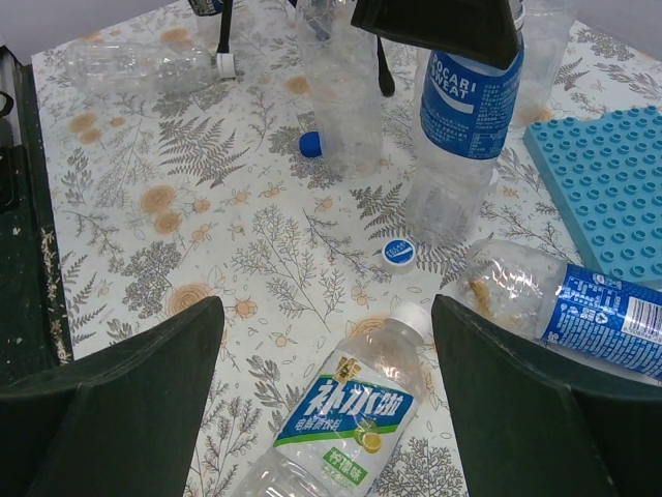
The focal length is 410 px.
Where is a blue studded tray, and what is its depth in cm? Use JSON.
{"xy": [601, 165], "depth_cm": 36.9}
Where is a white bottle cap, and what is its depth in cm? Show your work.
Pixel: (398, 253)
Opposite edges: (398, 238), (398, 274)
Apparent size = 274 − 238 = 36 px
True size ≈ 3.2 cm
Depth = focal length × true size / apparent size = 410 × 3.2 / 36 = 36.4 cm
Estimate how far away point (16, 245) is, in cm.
44.6
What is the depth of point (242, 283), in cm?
37.4
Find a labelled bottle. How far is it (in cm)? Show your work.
Pixel: (336, 440)
Opposite edges: (308, 387), (394, 448)
Apparent size = √((394 − 308)² + (448 − 387)²) = 105 px
True size ≈ 6.2 cm
Depth = focal length × true size / apparent size = 410 × 6.2 / 105 = 24.2 cm
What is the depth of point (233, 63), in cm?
54.6
